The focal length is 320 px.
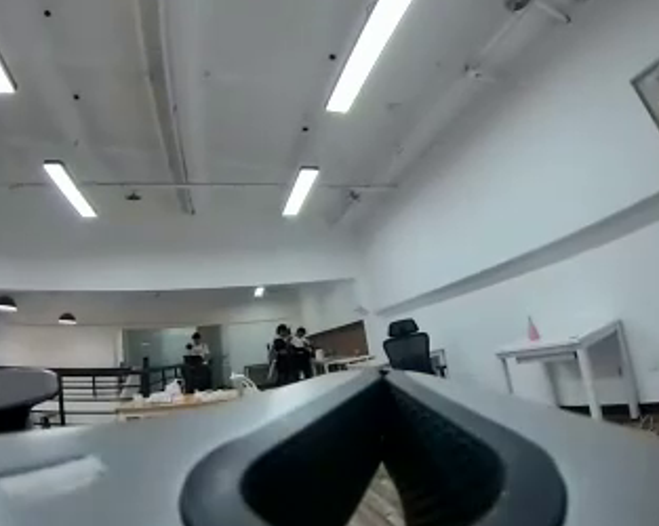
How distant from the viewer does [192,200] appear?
187.07 inches

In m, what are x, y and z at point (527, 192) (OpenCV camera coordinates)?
(1.648, -0.563, 2.280)

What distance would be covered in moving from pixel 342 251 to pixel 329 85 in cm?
331.2

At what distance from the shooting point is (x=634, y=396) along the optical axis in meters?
1.583

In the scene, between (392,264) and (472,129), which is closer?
(472,129)

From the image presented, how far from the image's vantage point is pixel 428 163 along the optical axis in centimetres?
354.9

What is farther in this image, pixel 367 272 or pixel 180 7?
pixel 367 272

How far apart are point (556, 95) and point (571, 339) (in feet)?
6.013

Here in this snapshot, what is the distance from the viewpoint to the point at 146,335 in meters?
6.573

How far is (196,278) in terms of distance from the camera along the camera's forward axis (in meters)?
4.923

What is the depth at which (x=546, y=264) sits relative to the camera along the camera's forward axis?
226.1 centimetres

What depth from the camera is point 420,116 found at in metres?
3.073

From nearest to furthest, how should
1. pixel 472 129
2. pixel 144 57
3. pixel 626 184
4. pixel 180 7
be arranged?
pixel 626 184
pixel 180 7
pixel 144 57
pixel 472 129

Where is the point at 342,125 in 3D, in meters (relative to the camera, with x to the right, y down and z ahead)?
(0.110, -1.528, 3.320)

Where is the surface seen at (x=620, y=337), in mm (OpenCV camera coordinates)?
(1981, 608, 1667)

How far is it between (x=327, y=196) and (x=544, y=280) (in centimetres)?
352.2

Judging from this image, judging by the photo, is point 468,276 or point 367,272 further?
point 367,272

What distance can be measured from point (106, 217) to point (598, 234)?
6.240m

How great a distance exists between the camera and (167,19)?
187.0cm

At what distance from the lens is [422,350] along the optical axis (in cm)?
334.5

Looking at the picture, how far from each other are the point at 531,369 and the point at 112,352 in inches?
293.67

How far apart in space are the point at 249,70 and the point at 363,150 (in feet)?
5.707

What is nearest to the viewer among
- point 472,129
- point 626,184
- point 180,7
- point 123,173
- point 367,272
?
point 626,184
